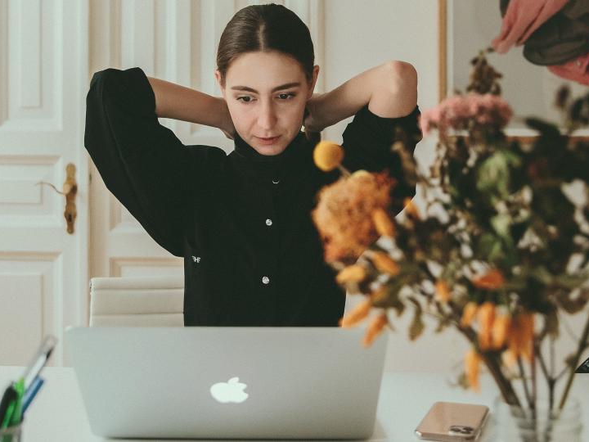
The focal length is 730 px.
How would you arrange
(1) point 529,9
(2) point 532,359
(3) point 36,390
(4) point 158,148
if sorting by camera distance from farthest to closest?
(1) point 529,9 → (4) point 158,148 → (3) point 36,390 → (2) point 532,359

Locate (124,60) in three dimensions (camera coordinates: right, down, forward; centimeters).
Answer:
(-60, -57, 258)

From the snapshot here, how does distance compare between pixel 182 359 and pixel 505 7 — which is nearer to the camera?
pixel 182 359

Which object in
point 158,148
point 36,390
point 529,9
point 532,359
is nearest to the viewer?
point 532,359

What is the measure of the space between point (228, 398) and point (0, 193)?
1.99 metres

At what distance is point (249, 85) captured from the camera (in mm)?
1357

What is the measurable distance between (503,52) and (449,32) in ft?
0.68

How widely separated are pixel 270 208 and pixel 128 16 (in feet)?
4.54

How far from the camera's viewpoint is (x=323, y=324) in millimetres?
1530

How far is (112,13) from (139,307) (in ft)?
4.20

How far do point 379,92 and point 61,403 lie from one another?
83 cm

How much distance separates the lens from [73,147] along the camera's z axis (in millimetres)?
2576

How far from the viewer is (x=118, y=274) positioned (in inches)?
103

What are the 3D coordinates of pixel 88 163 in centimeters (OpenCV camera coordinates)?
(-73, -20, 257)

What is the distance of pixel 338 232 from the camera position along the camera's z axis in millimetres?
573

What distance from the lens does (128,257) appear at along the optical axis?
2590 mm

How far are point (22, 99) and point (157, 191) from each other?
1363 millimetres

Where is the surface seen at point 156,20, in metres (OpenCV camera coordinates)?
(-0.49, -0.71, 2.58)

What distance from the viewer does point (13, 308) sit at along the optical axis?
8.62 ft

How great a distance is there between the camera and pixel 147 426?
0.94 meters

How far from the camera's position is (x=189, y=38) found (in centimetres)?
257

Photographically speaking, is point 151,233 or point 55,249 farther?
point 55,249
